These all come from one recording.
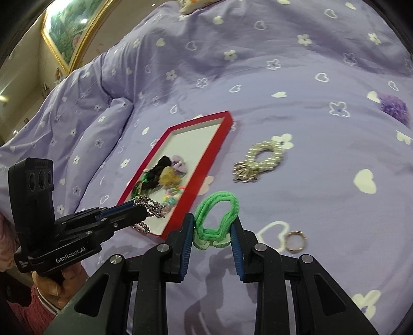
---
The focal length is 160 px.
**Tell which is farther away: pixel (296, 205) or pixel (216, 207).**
Pixel (216, 207) is further away.

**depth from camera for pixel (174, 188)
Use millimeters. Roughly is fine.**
That's 286 mm.

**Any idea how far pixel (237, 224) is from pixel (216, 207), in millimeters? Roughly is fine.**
The distance is about 113 mm.

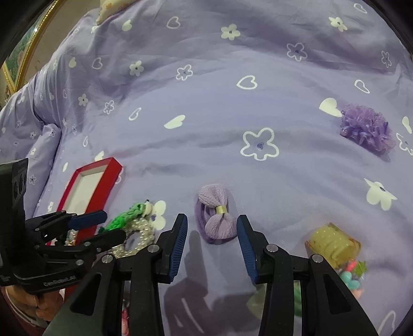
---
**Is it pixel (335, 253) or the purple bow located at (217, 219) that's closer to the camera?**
pixel (335, 253)

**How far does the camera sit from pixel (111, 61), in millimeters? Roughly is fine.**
I'd say 287 mm.

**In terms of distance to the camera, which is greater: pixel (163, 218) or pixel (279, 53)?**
Pixel (279, 53) is the more distant one.

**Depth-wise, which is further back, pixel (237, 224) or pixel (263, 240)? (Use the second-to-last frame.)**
The farther one is pixel (263, 240).

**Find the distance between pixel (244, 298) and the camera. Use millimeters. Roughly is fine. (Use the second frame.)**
It's 96 mm away.

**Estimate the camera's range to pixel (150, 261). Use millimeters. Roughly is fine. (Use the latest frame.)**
64 mm, roughly.

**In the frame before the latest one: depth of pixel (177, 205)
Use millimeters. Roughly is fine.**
Estimated at 219 mm.

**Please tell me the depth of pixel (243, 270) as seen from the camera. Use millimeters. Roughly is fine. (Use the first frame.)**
Roughly 68 mm.

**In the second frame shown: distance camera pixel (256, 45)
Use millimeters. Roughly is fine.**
It's roughly 230 mm from the lens.

